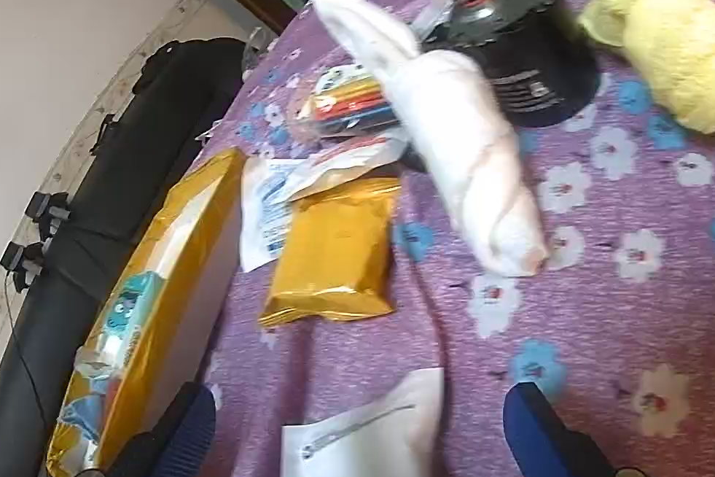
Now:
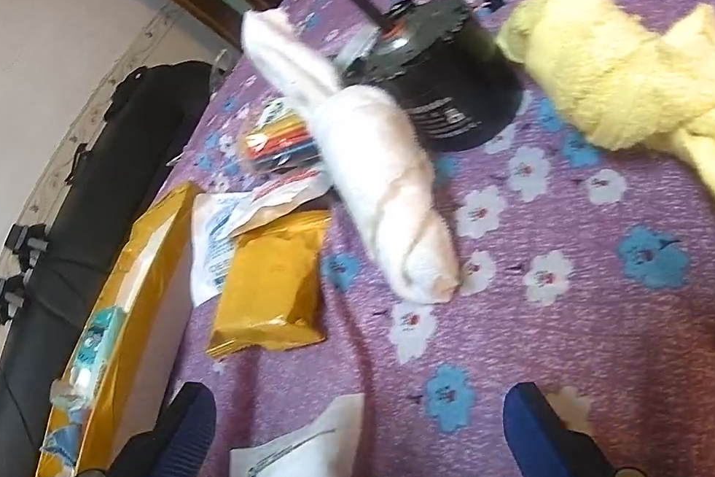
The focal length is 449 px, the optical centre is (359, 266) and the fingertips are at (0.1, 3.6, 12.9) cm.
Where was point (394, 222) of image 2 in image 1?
[483, 189]
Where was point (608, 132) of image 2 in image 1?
[704, 115]
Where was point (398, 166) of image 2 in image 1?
[489, 133]
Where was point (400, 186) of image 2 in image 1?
[491, 153]
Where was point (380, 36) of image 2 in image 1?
[460, 5]
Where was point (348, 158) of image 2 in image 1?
[433, 123]
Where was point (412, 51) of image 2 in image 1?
[501, 20]
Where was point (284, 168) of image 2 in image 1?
[344, 135]
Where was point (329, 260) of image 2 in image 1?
[400, 228]
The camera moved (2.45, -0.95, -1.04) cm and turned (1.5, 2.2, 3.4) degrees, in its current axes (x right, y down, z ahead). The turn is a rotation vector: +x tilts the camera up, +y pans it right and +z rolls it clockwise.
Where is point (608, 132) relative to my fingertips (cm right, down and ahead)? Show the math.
Match in image 1: (704, 115)
Lens distortion: too large to triangulate
Depth ~ 12.0 cm
Right of the camera ~ 7.7 cm
Down from the camera ~ -4.2 cm
From the fingertips = (right, down, depth) - fingertips = (7.7, -4.2, 12.0) - (0.1, 3.6, 12.9) = (7.6, -7.8, -0.9) cm
Would the fingertips close on that exact spot? no
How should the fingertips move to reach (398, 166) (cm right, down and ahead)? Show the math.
Match in image 1: (489, 133)
Lens distortion: too large to triangulate
Depth ~ 17.2 cm
Right of the camera = (x - centre x) * depth / focal length = (398 - 359) * 17.2 / 449 = 1.5 cm
Down from the camera = (y - centre y) * depth / focal length = (166 - 266) * 17.2 / 449 = -3.8 cm
From the fingertips = (right, down, depth) - fingertips = (1.5, -3.8, 17.2) - (0.1, 3.6, 12.9) = (1.4, -7.4, 4.3) cm
Would the fingertips close on that exact spot? no
